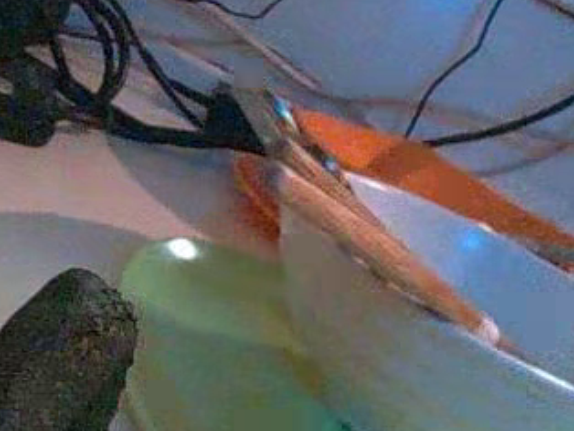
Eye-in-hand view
Seen from the camera, the spot at <101, 128> lies at a depth of 17.4 inches.
The spot at <326, 83> appears at a camera distance of 23.9 inches.
The spot at <311, 413> and the spot at <75, 355> are 6.3 inches apart.
